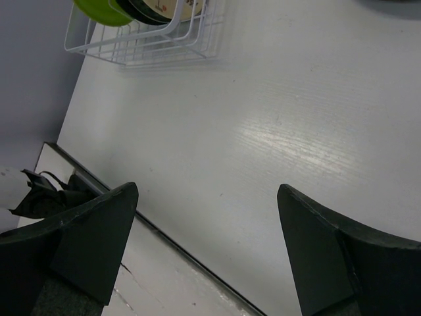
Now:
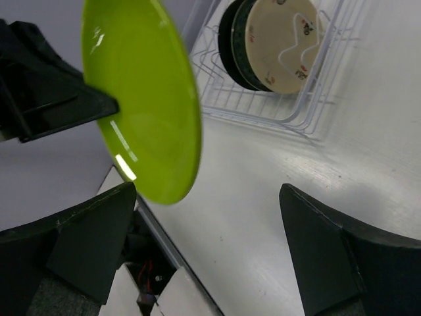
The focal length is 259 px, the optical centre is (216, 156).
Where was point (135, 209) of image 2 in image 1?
[73, 174]
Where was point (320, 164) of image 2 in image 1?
[217, 76]
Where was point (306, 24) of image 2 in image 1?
out of view
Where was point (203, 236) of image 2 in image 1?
[135, 173]
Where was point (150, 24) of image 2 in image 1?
out of view
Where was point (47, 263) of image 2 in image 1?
on the gripper
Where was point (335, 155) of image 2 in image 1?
[228, 64]
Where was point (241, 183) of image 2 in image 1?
[158, 115]
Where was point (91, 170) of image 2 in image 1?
[20, 150]
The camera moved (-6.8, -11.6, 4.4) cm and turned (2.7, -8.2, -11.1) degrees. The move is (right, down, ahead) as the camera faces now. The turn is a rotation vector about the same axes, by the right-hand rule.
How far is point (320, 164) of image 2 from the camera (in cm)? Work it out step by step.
Match in image 1: (217, 76)
Lens distortion: small
With the camera's turn undone = (217, 76) rotated by (-2.7, 8.2, 11.1) degrees = (268, 93)
Disparity in y = 93 − 164 = -71 px
Pixels from centre = 93 − 156 = -63 px
Depth = (focal length × move down − pixels from centre × move ahead) / disparity = (259 × (-11.6) − (-63) × 4.4) / (-71) = (-3004.4 − (-277.2)) / (-71) = -2727.2 / (-71) = 38.4 cm
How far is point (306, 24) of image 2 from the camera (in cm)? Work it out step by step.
Match in image 1: out of view, so can't triangulate
Depth ≈ 39.6 cm
